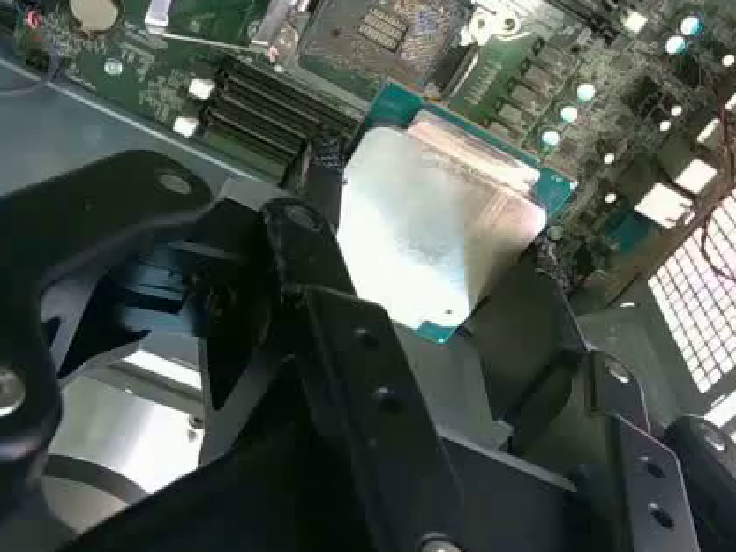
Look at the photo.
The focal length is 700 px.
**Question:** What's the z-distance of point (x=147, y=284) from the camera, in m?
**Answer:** The z-distance from the camera to point (x=147, y=284) is 0.102 metres.

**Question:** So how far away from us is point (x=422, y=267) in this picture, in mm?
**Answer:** Measured from the camera, point (x=422, y=267) is 147 millimetres away.

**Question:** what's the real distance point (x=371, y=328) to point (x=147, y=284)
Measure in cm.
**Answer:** The straight-line distance between point (x=371, y=328) and point (x=147, y=284) is 3.6 centimetres.

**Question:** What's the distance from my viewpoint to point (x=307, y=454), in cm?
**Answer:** The distance from the camera to point (x=307, y=454) is 7.6 centimetres.

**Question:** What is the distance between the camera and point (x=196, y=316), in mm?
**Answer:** Point (x=196, y=316) is at a depth of 107 millimetres.

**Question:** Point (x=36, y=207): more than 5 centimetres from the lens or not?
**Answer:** yes

